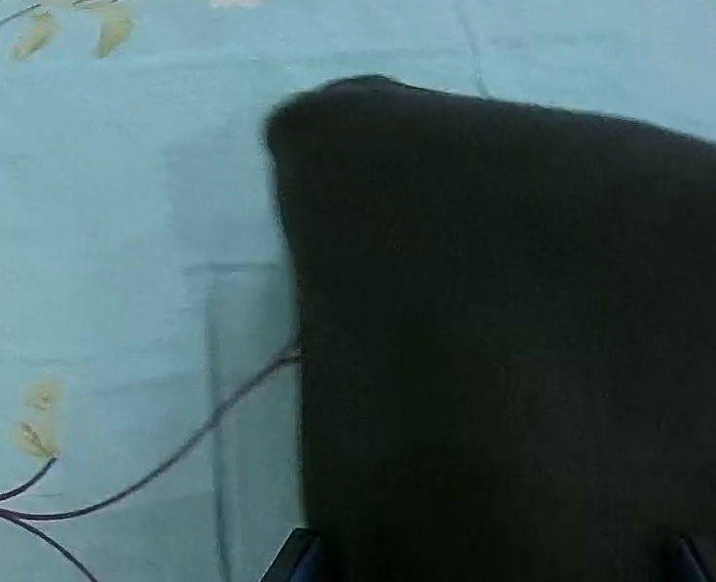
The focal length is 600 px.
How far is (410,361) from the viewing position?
0.379ft

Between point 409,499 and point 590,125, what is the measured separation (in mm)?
91

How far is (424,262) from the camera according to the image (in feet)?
0.391

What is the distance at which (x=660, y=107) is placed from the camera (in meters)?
0.211

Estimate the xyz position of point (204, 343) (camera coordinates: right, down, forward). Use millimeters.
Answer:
(-41, 13, 156)

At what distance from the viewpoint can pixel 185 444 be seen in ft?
0.481

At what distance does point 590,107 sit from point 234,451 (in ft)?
0.548

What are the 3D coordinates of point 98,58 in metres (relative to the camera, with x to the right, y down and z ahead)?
(-0.090, -0.079, 0.178)

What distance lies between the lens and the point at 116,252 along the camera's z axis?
160 millimetres

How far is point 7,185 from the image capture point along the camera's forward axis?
0.527ft

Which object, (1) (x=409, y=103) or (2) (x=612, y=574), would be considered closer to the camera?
(2) (x=612, y=574)

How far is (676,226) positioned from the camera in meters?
0.120

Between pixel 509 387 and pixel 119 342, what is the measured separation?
0.336 ft

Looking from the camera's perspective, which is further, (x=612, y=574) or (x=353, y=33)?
(x=353, y=33)

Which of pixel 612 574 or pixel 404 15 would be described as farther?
pixel 404 15

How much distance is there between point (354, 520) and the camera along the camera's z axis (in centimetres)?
11.4

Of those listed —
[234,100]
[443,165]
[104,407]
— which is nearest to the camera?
[443,165]

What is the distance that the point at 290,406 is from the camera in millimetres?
154

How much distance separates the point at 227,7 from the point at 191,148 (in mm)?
59

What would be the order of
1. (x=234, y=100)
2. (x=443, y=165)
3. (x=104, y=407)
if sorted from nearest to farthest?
(x=443, y=165) < (x=104, y=407) < (x=234, y=100)

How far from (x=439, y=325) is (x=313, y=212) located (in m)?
0.038

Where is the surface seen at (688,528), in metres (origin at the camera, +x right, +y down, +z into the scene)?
(0.069, 0.050, 0.107)
